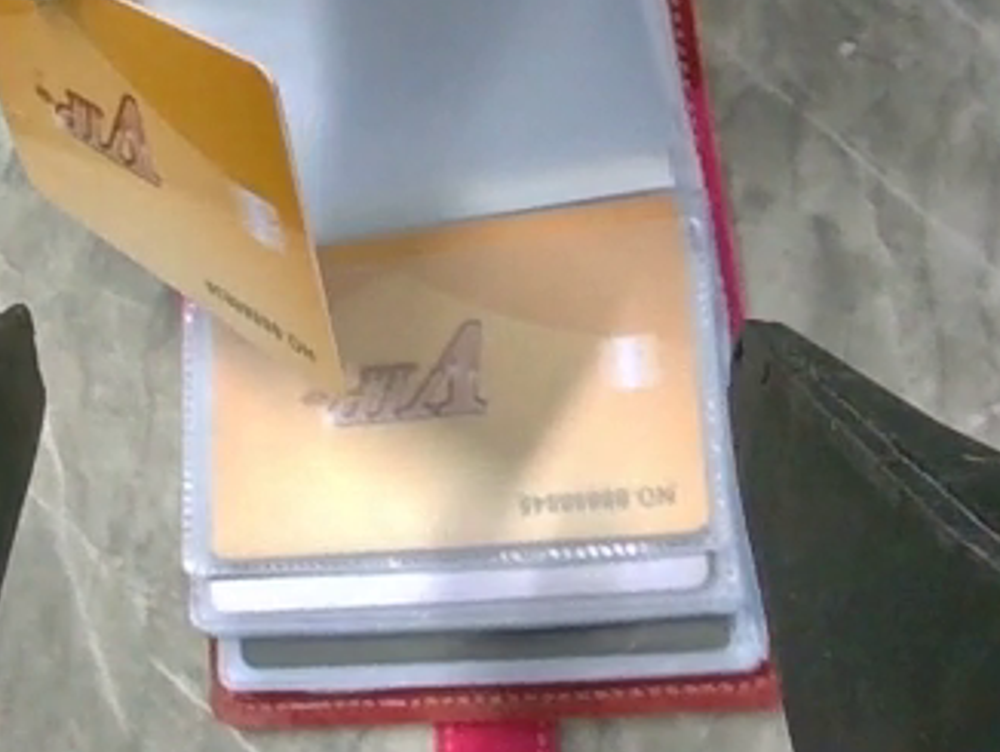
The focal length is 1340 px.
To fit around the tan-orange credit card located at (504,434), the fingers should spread 53 millimeters.
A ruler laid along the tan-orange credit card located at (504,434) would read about 86 millimeters.
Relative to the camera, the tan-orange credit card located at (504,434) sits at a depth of 217 millimeters.
